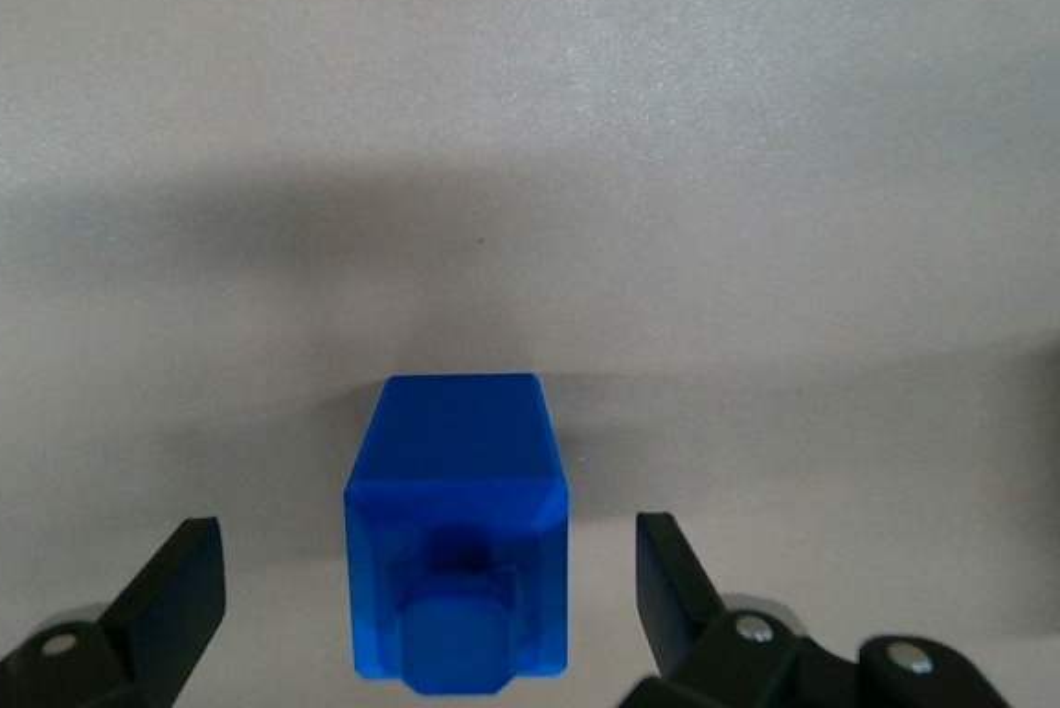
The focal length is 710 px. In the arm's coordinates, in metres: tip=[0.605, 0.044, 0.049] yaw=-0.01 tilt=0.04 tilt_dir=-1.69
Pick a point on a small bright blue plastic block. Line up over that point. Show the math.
Small bright blue plastic block: at (458, 497)
Where the gripper would land: (435, 511)
Offset right in the image ~ 0.006 m
Offset up in the image ~ 0.007 m
Image right, in the arm's axes = (cos(yaw), sin(yaw)) = (cos(-0.01), sin(-0.01)) = (1.000, -0.010)
Image up, in the arm's axes = (-sin(yaw), cos(yaw)) = (0.010, 1.000)
Move = offset right * image right + offset up * image up = 0.006 * (1.000, -0.010) + 0.007 * (0.010, 1.000) = (0.006, 0.007) m
New position = tip + move = (0.605, 0.044) + (0.006, 0.007) = (0.611, 0.051) m
Distance to move = sqrt(0.006**2 + 0.007**2) = 0.009 m
Lined up before moving (within 0.02 m)? 0.009 < 0.02, so yes
